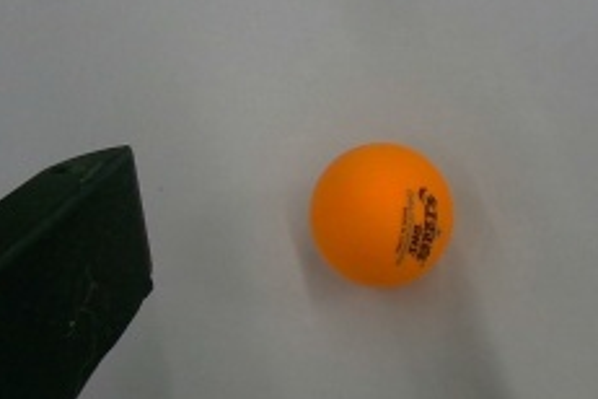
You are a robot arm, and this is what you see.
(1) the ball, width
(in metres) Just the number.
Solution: 0.038
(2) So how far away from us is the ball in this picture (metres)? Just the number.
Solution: 0.143
